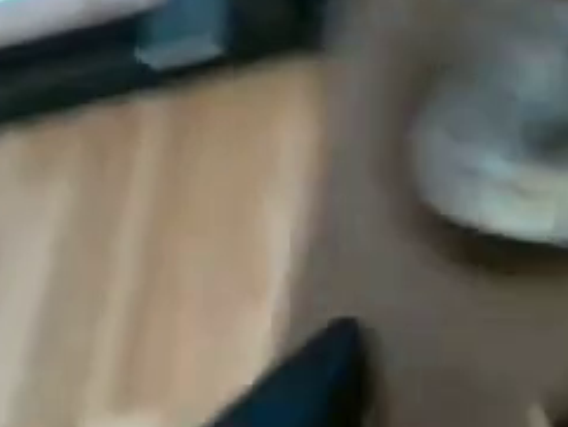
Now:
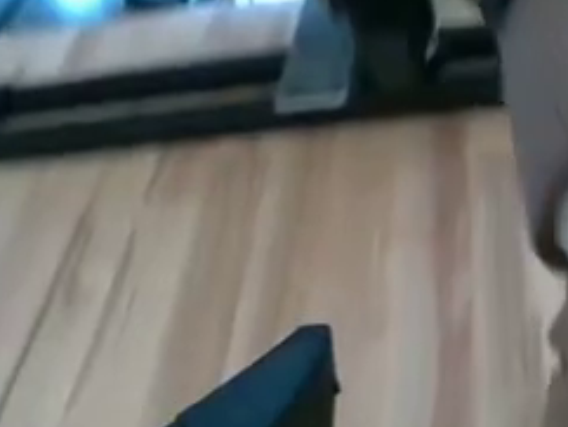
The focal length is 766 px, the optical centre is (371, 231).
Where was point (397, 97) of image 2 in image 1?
[273, 37]
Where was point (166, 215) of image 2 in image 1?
[31, 197]
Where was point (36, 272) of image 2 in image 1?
out of view
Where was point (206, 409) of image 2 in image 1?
on the gripper
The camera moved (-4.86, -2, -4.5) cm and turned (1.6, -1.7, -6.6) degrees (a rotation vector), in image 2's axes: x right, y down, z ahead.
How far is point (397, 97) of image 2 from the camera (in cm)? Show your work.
Same point in image 1: (273, 37)
Lens distortion: small
Without the rotation = (273, 37) rotated by (-1.6, 1.7, 6.6) degrees = (318, 52)
Shift in x = 318 - 397 = -79 px
Pixels from centre = 318 - 371 = -53 px
Depth = (focal length × move right - pixels from centre × move ahead) / shift = (766 × (-4.86) - (-53) × (-4.5)) / (-79) = (-3722.76 - 238.5) / (-79) = -3961.26 / (-79) = 50.1 cm
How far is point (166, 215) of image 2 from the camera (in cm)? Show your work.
Same point in image 1: (31, 197)
Lens distortion: small
Without the rotation = (31, 197) rotated by (-1.6, 1.7, 6.6) degrees = (63, 182)
Shift in x = 63 - 166 = -103 px
Pixels from centre = 63 - 371 = -308 px
Depth = (focal length × move right - pixels from centre × move ahead) / shift = (766 × (-4.86) - (-308) × (-4.5)) / (-103) = (-3722.76 - 1386) / (-103) = -5108.76 / (-103) = 49.6 cm
